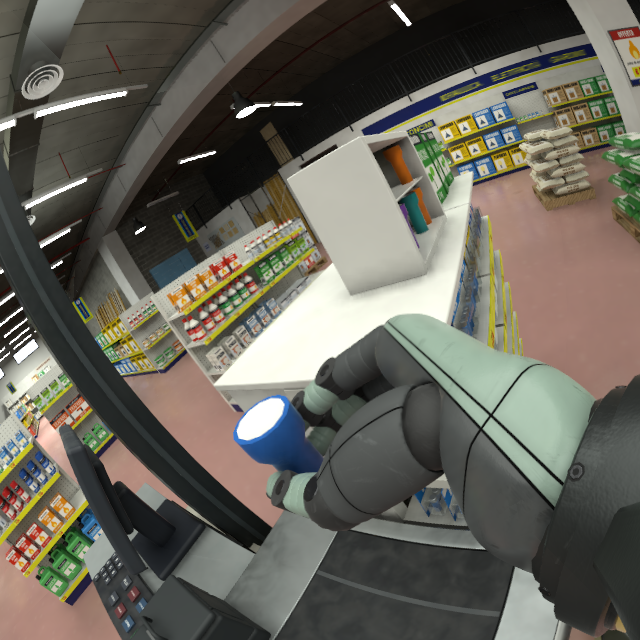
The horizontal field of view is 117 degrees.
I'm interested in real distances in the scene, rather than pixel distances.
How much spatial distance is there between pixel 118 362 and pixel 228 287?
8.01 meters

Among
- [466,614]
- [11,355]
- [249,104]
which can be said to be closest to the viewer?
[466,614]

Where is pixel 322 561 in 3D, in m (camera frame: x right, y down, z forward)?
(0.005, 0.444, 0.459)

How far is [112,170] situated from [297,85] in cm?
697.4

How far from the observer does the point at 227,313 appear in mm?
2848

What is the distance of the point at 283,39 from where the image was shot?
5.53m

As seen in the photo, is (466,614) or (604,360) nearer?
(466,614)

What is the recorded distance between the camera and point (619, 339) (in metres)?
1.28

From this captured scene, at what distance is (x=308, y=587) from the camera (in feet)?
1.36

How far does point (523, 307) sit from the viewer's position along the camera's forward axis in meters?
2.10

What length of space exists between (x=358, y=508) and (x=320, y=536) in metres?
0.55

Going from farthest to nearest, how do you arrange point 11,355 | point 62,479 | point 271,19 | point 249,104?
point 11,355 → point 249,104 → point 271,19 → point 62,479

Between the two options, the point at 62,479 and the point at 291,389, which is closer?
the point at 291,389

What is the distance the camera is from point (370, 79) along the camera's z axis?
851.5 cm

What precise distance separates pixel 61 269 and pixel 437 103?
56.066 feet

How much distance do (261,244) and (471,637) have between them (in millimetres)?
3408

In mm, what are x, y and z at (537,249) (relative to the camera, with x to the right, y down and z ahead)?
(2274, -737, 2685)

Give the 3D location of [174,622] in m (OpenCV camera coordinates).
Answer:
(-0.221, 0.459, 0.280)

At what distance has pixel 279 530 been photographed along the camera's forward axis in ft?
1.85

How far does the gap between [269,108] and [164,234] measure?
22.387ft

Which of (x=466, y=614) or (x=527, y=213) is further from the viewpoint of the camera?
(x=527, y=213)

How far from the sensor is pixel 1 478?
1230 mm

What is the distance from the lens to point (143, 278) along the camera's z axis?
427.48 inches
